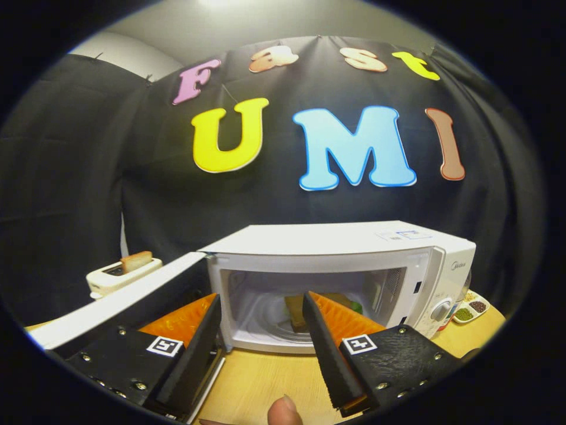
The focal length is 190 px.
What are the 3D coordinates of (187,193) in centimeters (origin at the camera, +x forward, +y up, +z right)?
(63.7, 8.3, -34.5)

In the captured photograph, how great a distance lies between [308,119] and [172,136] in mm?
546

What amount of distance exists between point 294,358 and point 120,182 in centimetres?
103.3

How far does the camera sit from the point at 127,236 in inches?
27.64

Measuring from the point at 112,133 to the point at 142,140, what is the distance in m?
0.20

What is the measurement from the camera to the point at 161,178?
2.151 ft

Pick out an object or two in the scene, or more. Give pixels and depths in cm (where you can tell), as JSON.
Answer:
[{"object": "white microwave", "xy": [341, 242], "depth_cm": 27.2}, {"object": "wooden table", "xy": [264, 378]}, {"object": "white toaster", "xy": [122, 281], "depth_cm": 26.1}, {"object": "food", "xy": [297, 309]}]

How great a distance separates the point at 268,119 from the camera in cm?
57.6

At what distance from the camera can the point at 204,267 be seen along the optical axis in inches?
8.88

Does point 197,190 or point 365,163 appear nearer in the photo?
point 365,163

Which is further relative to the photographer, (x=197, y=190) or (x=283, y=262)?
(x=197, y=190)

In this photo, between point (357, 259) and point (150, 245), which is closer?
point (357, 259)

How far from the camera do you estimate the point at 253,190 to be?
59.1 centimetres

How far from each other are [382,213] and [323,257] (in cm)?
38.5

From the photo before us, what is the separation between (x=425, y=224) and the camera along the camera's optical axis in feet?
1.60

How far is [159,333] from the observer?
0.07 metres

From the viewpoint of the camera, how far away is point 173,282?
0.501ft

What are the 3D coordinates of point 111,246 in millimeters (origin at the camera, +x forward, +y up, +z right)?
(619, -172, -785)
